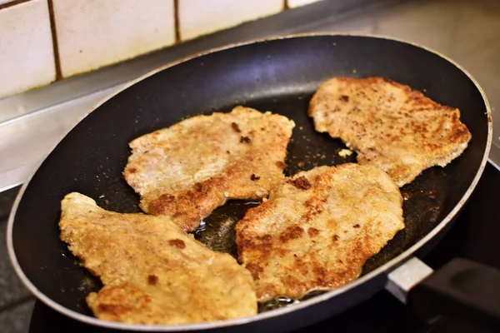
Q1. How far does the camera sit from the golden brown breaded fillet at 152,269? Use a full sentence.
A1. Relative to the camera, the golden brown breaded fillet at 152,269 sits at a depth of 52.1 centimeters.

